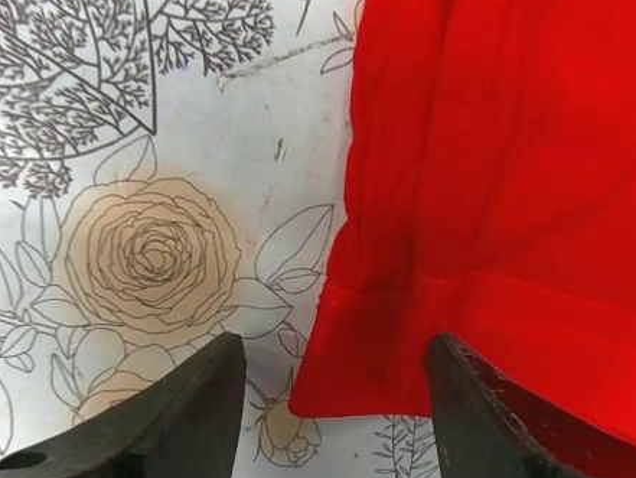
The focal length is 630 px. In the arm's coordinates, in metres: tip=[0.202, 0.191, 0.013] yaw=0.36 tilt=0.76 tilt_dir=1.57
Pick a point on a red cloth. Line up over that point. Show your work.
Red cloth: pixel (622, 208)
Going straight down, the gripper lands at: (323, 336)
Gap right in the image ≈ 0.089 m
Gap up in the image ≈ 0.030 m
Image right, in the arm's axes = (cos(yaw), sin(yaw)) = (cos(0.36), sin(0.36)) = (0.936, 0.352)
Image up, in the arm's axes = (-sin(yaw), cos(yaw)) = (-0.352, 0.936)
Move = gap right · image right + gap up · image up = 0.089 · (0.936, 0.352) + 0.030 · (-0.352, 0.936) = (0.073, 0.059) m
New position = tip + move = (0.202, 0.191) + (0.073, 0.059) = (0.275, 0.250) m
Distance to move = √(0.073² + 0.059²) = 0.094 m
Lined up already (within 0.02 m)? 0.094 ≥ 0.02, so no
